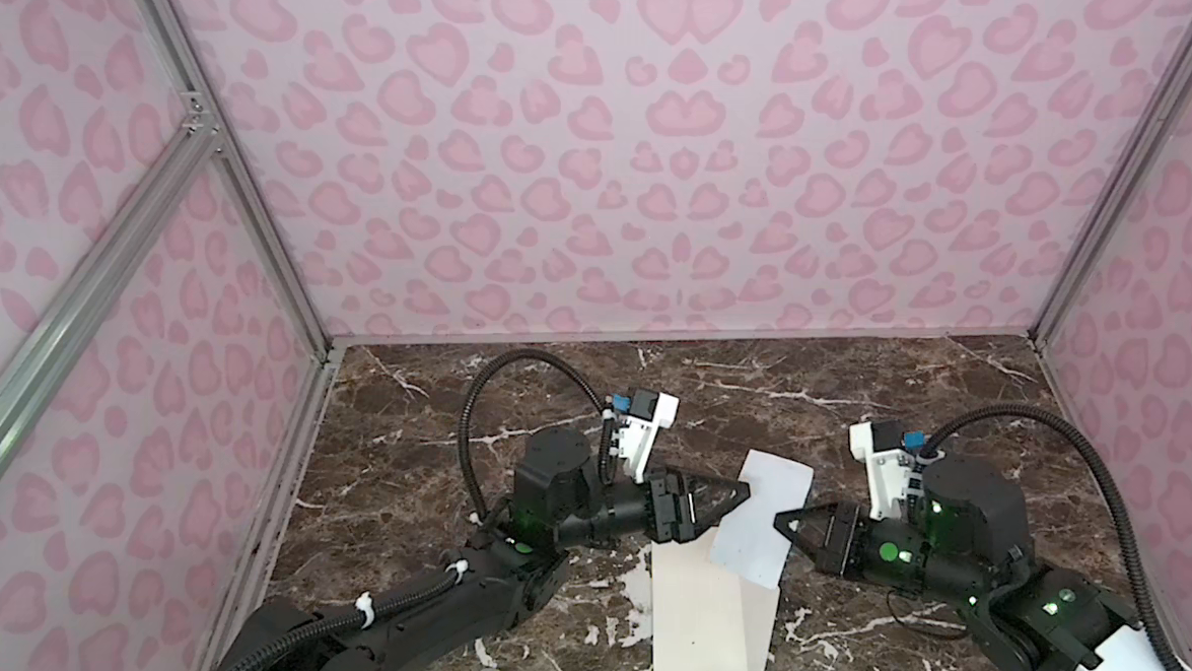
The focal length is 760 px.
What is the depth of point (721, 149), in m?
1.024
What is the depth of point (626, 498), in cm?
71.8
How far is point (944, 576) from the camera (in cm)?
60.1
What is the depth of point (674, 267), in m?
1.172
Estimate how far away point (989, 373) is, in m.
1.186
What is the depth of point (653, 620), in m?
0.924
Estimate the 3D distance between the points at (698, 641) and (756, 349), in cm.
49.9
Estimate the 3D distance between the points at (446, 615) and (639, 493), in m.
0.228
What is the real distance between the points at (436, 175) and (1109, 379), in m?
1.017
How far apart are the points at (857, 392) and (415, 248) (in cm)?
70.3
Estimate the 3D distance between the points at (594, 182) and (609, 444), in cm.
48.8
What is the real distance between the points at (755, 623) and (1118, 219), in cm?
76.2
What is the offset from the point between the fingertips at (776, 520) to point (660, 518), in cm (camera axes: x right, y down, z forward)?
-11.3, -0.7, -3.4
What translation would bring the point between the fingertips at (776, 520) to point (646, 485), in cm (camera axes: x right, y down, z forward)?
-12.6, -3.6, -2.4
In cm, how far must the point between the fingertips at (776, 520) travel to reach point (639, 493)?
13.6
